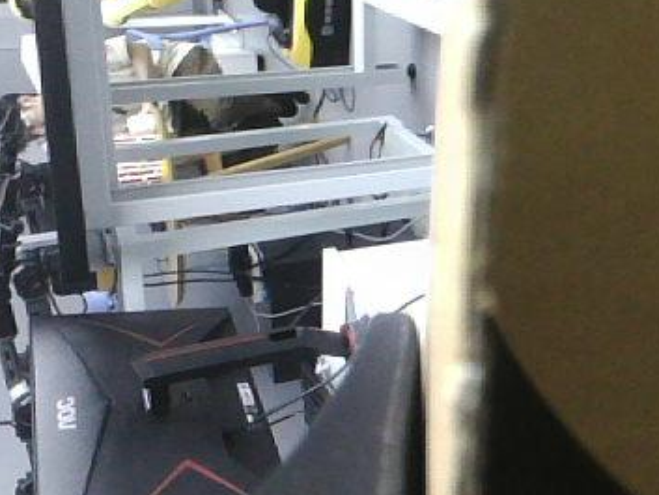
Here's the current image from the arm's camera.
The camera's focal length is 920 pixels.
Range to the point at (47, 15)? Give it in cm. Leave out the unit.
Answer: 201.2
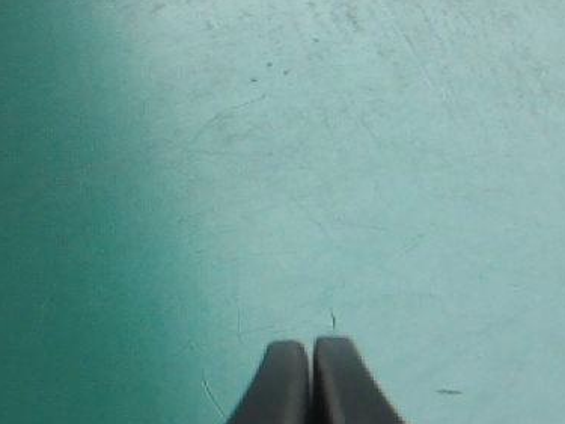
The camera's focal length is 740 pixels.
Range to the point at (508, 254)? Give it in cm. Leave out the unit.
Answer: 31.3
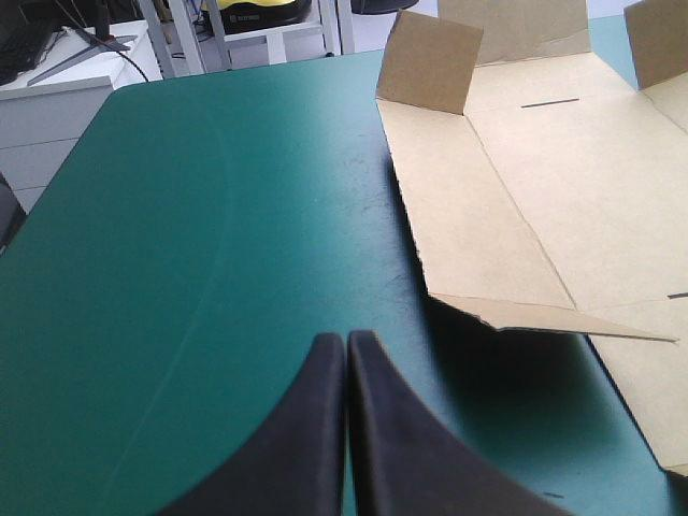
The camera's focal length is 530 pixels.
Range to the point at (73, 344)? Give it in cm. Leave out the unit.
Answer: 37.0
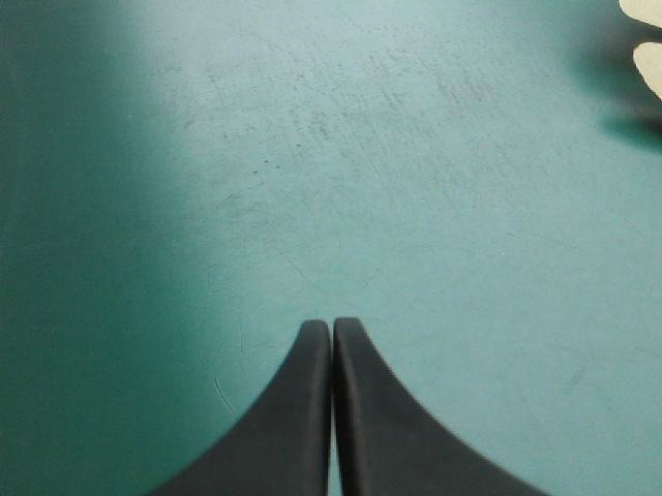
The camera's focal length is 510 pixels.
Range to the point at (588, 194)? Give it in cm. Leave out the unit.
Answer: 37.4
